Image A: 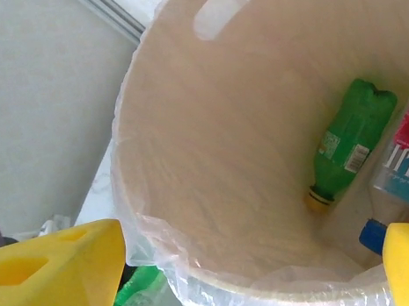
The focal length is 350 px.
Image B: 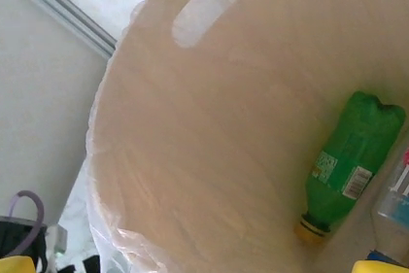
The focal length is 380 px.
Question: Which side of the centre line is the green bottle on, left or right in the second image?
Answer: right

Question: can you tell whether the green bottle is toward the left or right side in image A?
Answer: right

